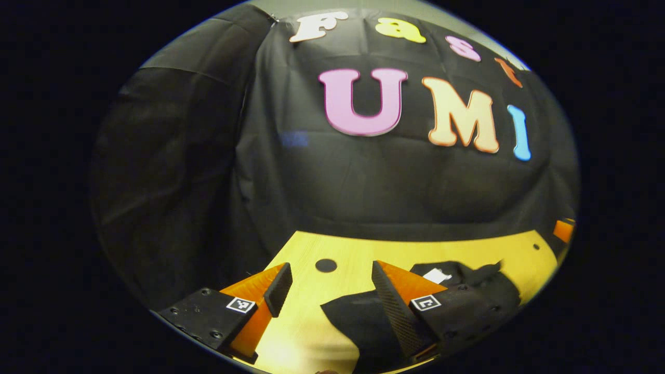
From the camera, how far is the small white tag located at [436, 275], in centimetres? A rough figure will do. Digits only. 26
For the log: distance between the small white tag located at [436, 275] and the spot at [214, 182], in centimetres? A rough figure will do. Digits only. 71
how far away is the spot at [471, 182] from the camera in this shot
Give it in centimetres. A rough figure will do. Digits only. 44
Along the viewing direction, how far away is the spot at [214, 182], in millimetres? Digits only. 465
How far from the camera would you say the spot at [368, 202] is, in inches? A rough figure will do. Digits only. 23
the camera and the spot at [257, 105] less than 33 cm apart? no
